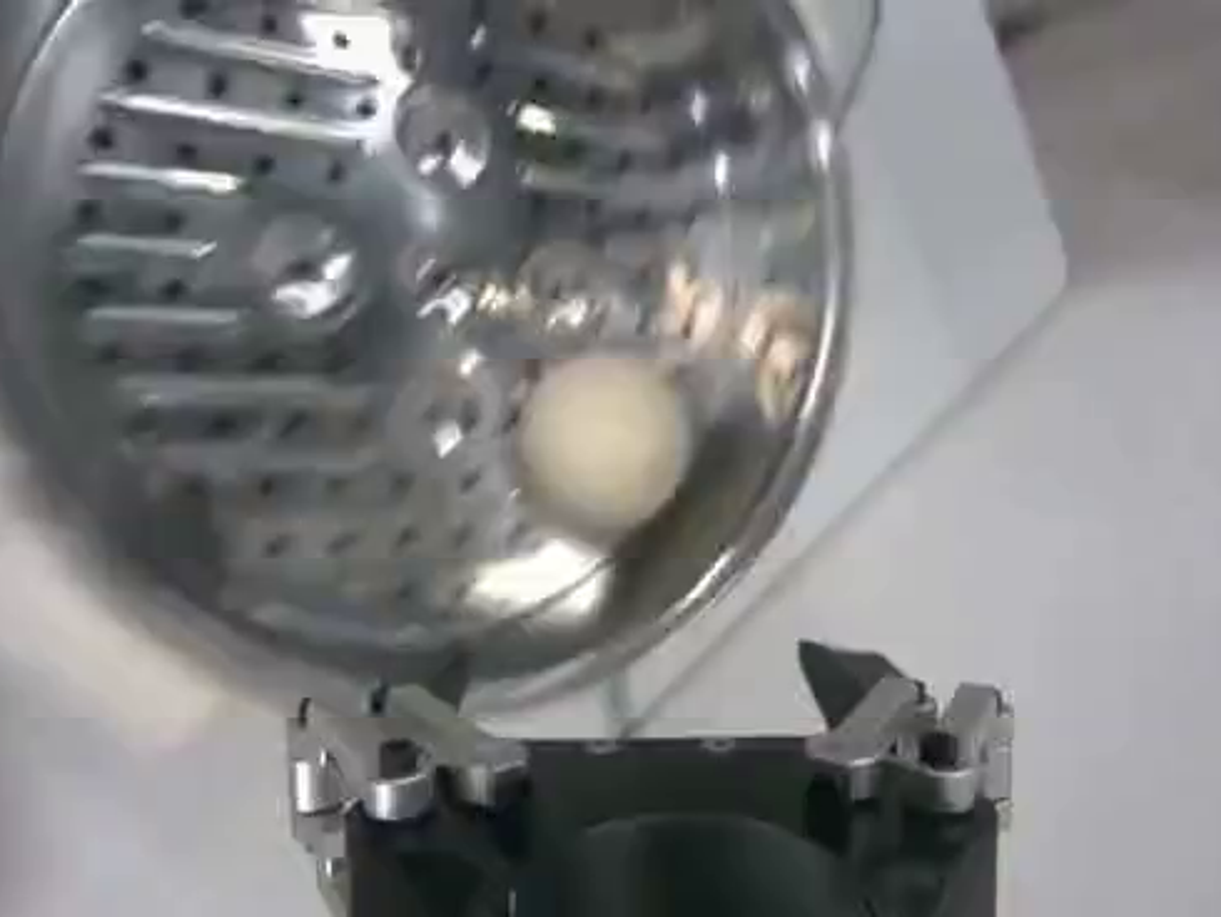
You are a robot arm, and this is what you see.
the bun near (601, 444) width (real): 7.0 centimetres
